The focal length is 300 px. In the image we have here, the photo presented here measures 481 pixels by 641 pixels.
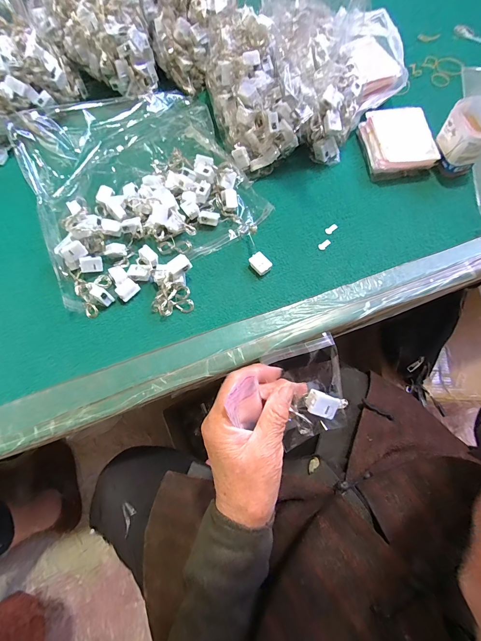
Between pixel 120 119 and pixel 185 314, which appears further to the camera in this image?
pixel 120 119

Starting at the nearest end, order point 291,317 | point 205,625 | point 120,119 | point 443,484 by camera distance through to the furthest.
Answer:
point 205,625, point 443,484, point 291,317, point 120,119

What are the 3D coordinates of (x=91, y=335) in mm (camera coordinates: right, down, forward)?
(-194, 19, 384)

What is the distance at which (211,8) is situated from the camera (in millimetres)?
453

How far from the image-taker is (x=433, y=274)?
381 millimetres

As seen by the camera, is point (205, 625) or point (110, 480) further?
point (110, 480)

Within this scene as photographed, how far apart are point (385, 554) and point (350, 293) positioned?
26.7 centimetres

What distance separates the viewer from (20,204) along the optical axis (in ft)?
1.513

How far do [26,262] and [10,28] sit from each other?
13.94 inches

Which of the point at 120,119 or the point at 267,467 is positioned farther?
the point at 120,119

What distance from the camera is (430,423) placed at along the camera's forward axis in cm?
39.5

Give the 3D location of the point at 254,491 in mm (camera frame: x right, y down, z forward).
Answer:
(10, 123, 213)

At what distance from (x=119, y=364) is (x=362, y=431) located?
0.313 metres

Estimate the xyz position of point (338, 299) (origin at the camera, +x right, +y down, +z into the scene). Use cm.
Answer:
(12.6, -2.8, 37.8)

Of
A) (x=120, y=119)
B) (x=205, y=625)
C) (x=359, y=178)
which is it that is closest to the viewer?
(x=205, y=625)

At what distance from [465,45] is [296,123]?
15.96 inches

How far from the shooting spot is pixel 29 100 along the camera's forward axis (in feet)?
1.544

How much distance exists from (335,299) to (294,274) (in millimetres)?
63

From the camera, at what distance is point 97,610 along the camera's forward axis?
743 mm

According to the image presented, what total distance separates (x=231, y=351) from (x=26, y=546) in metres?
0.966

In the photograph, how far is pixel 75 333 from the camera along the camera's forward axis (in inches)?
15.19

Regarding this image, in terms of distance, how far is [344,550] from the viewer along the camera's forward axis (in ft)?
0.708

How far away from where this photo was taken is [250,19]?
1.414 ft
